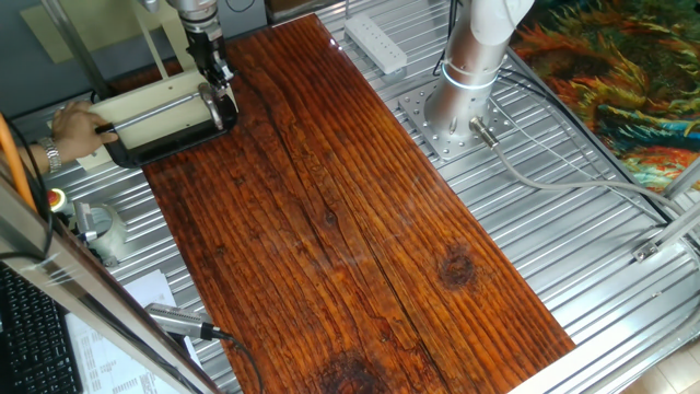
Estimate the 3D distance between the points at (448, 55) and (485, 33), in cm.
12.3
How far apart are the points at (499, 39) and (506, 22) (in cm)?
4.7
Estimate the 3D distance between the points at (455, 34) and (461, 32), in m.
0.023
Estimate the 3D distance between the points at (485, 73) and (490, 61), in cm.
3.4
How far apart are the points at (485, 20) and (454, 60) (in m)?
0.142
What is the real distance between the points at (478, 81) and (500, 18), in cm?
17.4
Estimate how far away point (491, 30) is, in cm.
96.1
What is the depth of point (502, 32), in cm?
97.3
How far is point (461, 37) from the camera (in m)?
1.018
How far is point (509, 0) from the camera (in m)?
0.903
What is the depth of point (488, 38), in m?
0.984
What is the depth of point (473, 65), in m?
1.048
